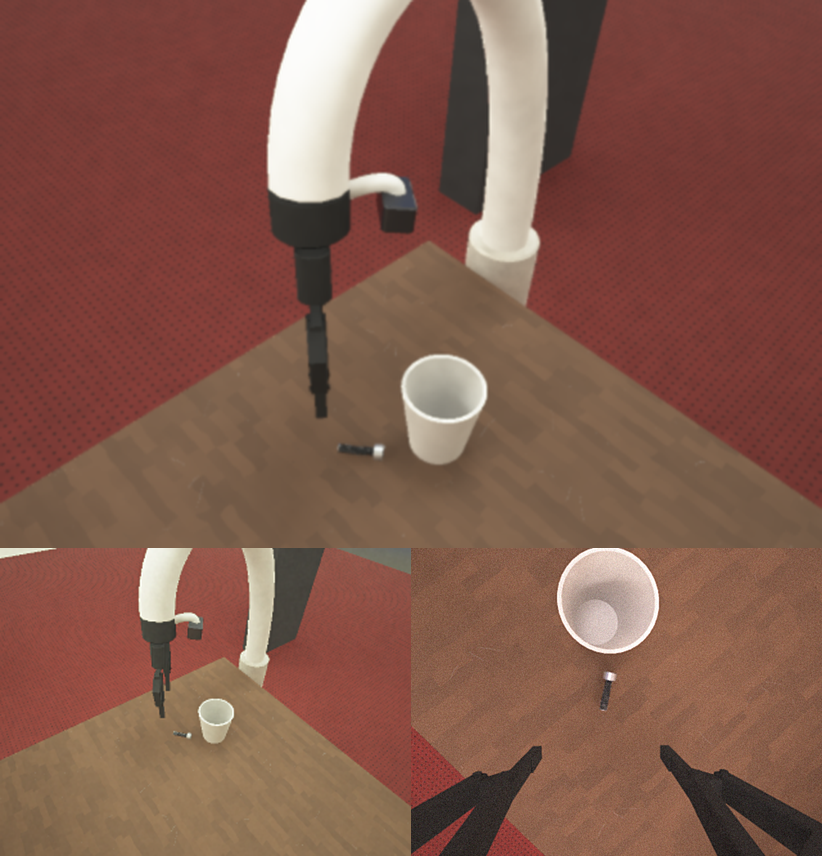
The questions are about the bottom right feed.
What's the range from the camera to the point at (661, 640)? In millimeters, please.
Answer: 268 millimeters
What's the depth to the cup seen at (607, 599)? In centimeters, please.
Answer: 23.5 centimeters
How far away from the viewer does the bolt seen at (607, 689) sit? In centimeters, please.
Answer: 25.1 centimeters
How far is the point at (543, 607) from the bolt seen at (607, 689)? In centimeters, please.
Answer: 11.3 centimeters
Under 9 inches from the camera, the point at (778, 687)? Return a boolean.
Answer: False
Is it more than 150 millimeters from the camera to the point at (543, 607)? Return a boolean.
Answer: True
